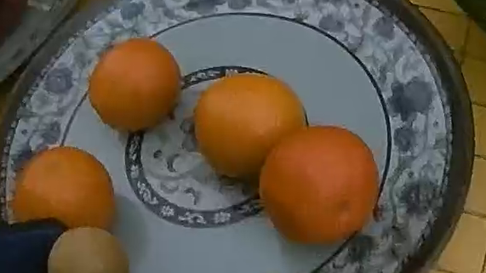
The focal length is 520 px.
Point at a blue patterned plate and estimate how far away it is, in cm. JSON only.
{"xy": [367, 65], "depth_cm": 19.3}
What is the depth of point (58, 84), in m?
0.204
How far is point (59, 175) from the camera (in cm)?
15.3
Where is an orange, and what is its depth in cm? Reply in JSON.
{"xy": [320, 180], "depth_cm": 14.2}
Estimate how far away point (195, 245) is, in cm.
16.9
